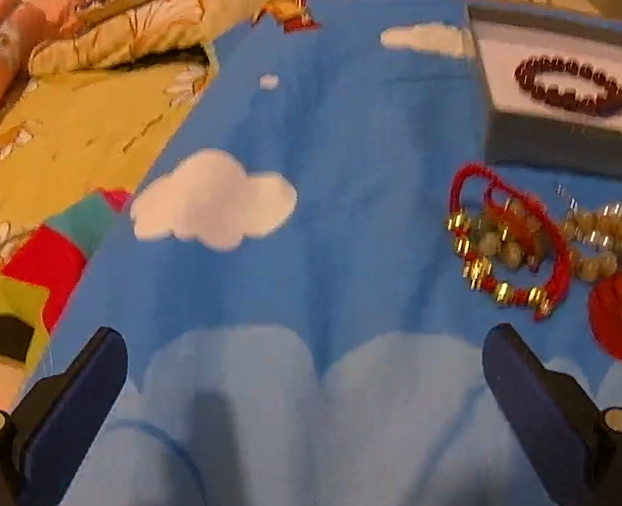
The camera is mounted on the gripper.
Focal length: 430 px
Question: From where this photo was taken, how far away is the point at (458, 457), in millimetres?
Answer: 122

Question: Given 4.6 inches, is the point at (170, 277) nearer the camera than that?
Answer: No

